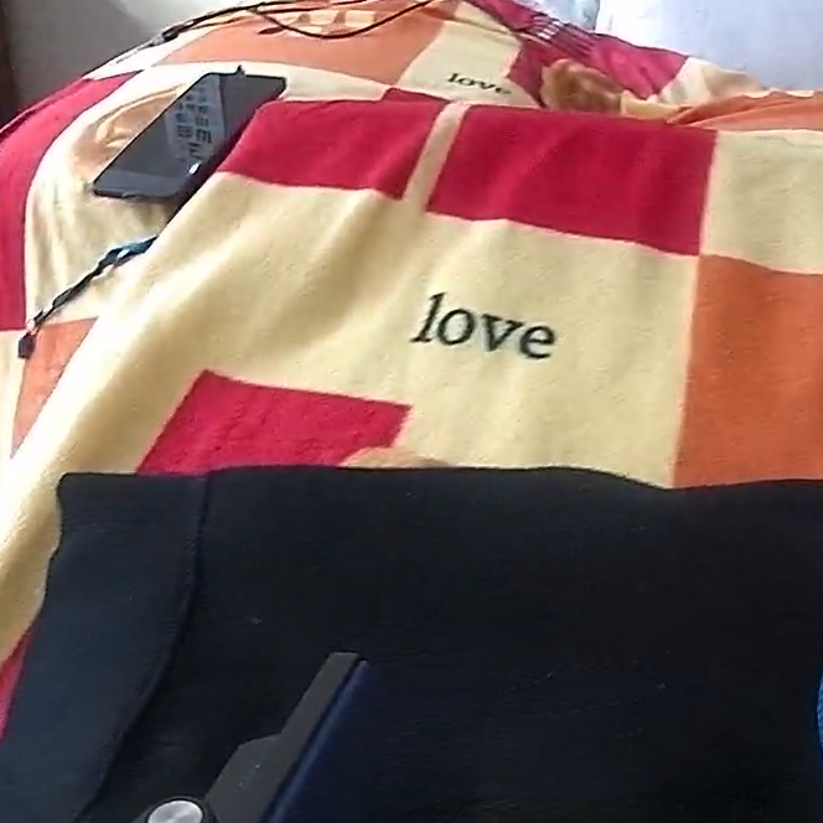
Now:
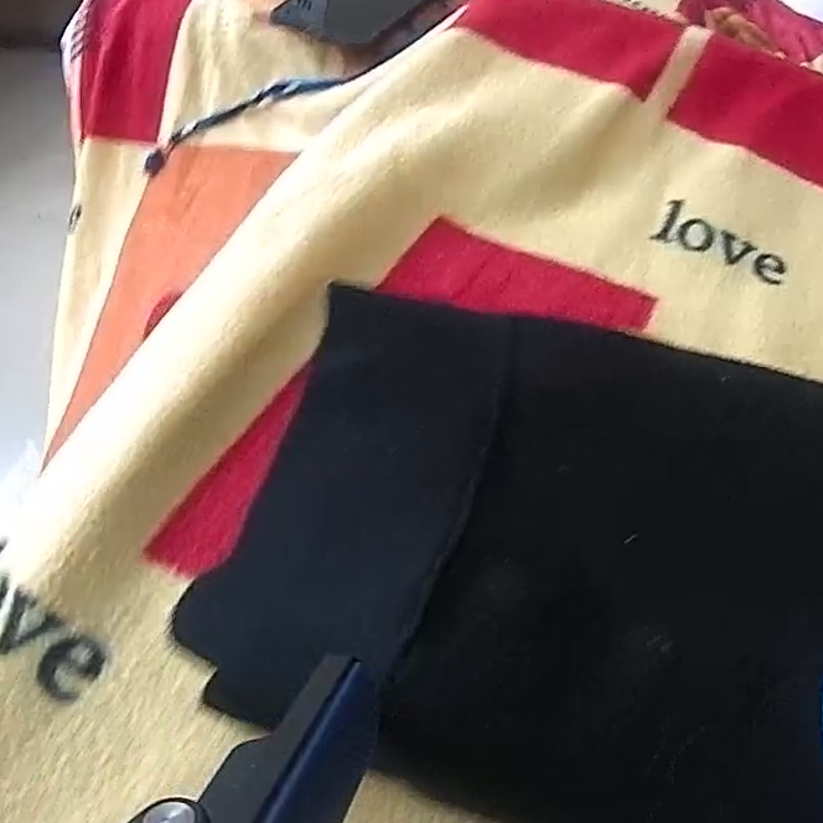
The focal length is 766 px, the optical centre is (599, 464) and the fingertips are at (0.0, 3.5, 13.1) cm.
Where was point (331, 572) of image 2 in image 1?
[51, 747]
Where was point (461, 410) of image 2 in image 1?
[162, 580]
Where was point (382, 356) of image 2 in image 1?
[104, 537]
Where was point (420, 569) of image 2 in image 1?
[103, 743]
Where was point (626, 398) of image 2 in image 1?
[314, 536]
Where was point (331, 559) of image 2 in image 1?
[52, 736]
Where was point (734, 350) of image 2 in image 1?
[483, 445]
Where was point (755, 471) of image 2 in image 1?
[447, 589]
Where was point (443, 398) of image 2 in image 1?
[147, 571]
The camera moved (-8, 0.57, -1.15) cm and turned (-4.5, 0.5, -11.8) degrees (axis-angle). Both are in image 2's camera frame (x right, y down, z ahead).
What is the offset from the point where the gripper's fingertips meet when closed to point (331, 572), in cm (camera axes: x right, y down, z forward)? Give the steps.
In image 1: (51, 747)
Lens distortion: too large to triangulate
Depth by eye: about 14.5 cm
Right of the camera: about -5.3 cm
Down from the camera: about 2.1 cm
From the fingertips = (right, down, depth) - fingertips = (-5.3, 2.1, 14.5) - (0.0, 3.5, 13.1) = (-5.3, -1.4, 1.4) cm
Between the fingers? no
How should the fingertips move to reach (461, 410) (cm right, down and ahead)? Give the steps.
In image 1: (162, 580)
Lens distortion: too large to triangulate
Depth by eye: about 17.8 cm
Right of the camera = (x - centre x) * depth / focal length = (461 - 599) * 17.8 / 766 = -3.2 cm
Down from the camera = (y - centre y) * depth / focal length = (410 - 464) * 17.8 / 766 = -1.3 cm
From the fingertips = (right, down, depth) - fingertips = (-3.2, -1.3, 17.8) - (0.0, 3.5, 13.1) = (-3.2, -4.8, 4.7) cm
Between the fingers? no
